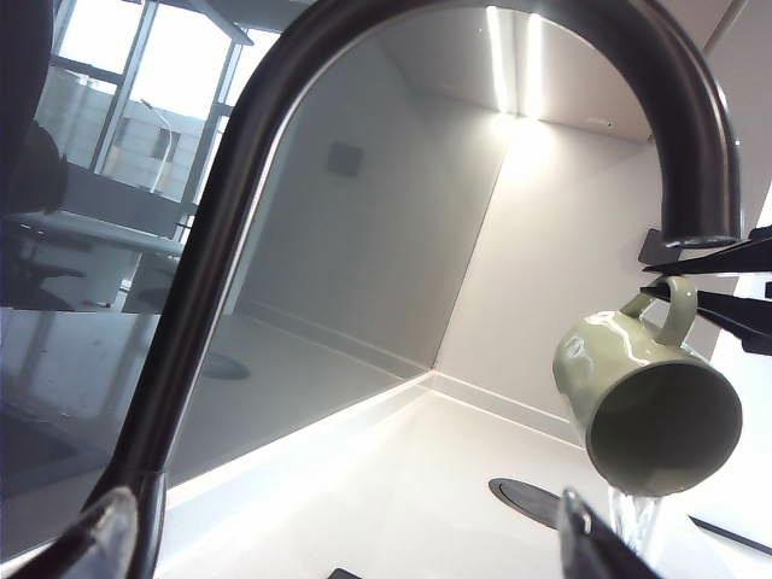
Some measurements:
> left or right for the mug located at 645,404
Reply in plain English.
Aligning the TCP with the mug located at 645,404 requires a shift to the right.
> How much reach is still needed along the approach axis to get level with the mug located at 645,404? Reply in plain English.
In the pointing direction, the distance still to close between the jaws and the mug located at 645,404 is 0.226 m.
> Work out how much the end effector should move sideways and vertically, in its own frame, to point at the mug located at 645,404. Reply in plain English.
The in-plane displacement from the gripper axis to the mug located at 645,404 amounts to 0.176 m to the right and 0.169 m down.
